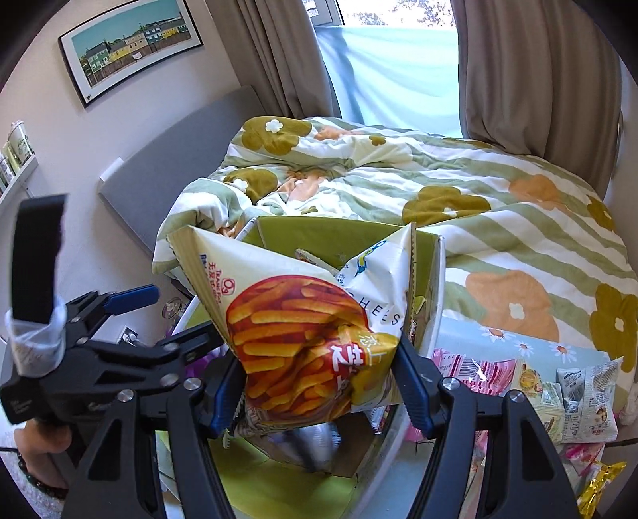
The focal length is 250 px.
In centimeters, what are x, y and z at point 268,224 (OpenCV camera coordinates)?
(-7.0, -6.6, 32.6)

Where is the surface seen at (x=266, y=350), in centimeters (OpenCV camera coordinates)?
(-1.8, 2.7, 7.9)

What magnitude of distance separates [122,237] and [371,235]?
114.9 cm

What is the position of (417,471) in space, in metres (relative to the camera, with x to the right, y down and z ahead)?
(0.113, 0.229, 0.195)

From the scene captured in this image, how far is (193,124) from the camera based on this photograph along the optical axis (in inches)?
37.55

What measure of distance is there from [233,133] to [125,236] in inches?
30.84

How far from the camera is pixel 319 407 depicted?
0.083 meters

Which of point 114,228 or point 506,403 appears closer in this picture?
point 506,403

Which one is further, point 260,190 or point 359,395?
point 260,190

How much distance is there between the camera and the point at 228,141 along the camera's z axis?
43.84 inches

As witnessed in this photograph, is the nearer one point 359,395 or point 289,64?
point 359,395

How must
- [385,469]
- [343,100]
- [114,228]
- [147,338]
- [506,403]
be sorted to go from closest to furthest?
[506,403]
[385,469]
[114,228]
[147,338]
[343,100]

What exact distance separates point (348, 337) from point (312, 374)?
0.019 metres

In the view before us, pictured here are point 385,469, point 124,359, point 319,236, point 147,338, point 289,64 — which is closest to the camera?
point 124,359

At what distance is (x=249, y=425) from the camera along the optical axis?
92 millimetres

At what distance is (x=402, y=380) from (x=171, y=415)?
82mm

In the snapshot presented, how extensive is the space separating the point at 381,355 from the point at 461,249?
1.873 feet

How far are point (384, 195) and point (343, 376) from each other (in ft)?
2.497

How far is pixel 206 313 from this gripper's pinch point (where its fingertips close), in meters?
0.201

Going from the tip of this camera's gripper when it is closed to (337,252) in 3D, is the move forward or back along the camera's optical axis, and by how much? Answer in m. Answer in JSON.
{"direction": "forward", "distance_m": 0.189}

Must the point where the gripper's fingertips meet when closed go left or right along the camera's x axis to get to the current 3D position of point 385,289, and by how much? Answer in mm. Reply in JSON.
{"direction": "right", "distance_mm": 28}

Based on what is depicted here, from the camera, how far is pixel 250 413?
0.291 ft

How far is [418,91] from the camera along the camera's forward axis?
38.03 inches

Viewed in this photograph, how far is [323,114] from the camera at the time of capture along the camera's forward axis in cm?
118.8

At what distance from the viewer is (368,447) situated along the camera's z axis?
0.740 feet

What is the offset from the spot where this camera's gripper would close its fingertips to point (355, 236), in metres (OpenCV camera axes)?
(0.042, -0.080, 0.160)

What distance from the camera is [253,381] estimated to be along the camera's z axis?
8.2 cm
